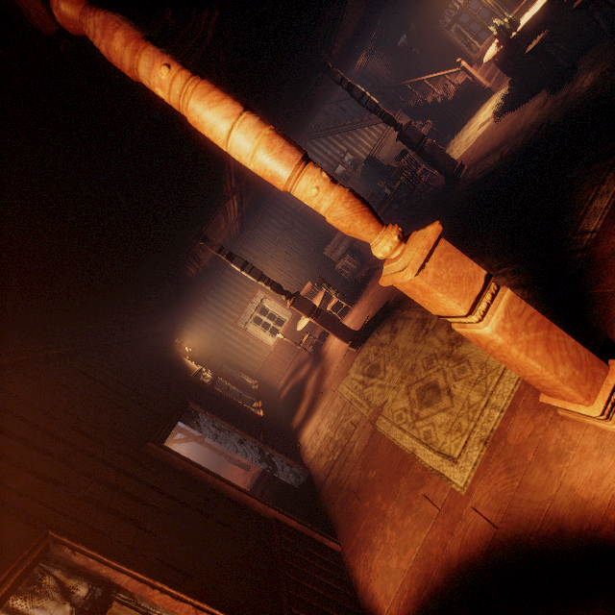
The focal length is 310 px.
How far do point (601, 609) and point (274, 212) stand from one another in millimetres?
11139

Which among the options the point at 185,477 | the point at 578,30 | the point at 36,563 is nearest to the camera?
the point at 36,563

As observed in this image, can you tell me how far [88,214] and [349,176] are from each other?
8972 mm

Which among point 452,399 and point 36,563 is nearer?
point 36,563

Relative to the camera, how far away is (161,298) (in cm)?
671

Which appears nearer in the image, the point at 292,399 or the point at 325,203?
the point at 325,203

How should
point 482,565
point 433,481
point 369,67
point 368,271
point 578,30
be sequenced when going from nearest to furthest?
point 482,565 < point 433,481 < point 578,30 < point 368,271 < point 369,67

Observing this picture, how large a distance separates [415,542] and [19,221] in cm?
399

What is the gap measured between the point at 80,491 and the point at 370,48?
14.0 metres

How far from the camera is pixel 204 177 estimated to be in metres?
4.78

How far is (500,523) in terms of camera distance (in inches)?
83.1

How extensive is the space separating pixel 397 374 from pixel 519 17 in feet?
30.2

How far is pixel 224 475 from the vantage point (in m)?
14.1

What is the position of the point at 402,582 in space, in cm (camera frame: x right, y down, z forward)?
(76, 222, 248)

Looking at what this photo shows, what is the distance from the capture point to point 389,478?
3.29 meters

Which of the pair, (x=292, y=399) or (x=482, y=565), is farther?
(x=292, y=399)

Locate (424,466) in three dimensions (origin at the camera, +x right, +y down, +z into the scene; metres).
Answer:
(1.13, 1.54, 2.98)

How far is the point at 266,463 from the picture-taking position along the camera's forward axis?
481 centimetres

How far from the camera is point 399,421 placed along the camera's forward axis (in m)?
3.68

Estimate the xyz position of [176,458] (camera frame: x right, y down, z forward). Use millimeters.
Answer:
(-1285, 1482, 3012)

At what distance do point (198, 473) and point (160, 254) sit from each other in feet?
11.6

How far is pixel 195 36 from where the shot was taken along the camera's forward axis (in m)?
2.72

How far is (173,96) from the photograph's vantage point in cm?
153
